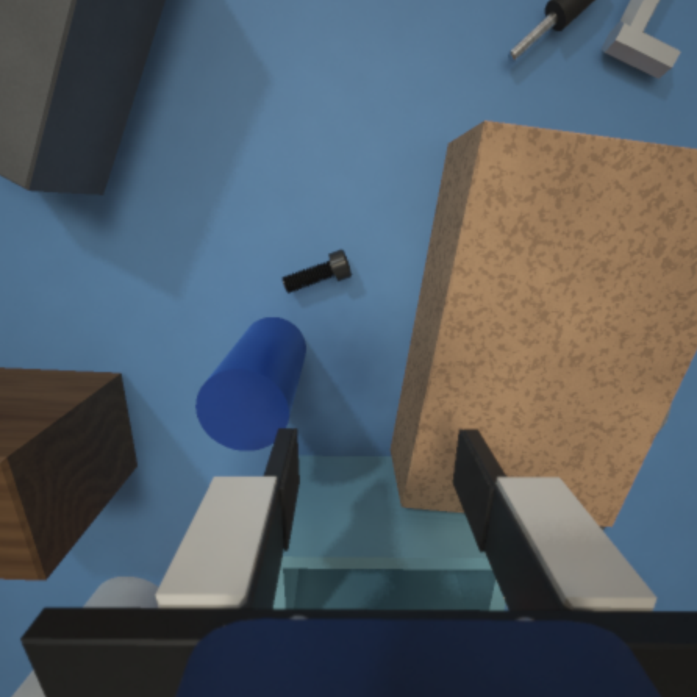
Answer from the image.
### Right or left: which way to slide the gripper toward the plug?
right

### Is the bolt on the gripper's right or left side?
left

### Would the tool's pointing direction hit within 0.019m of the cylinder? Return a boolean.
false

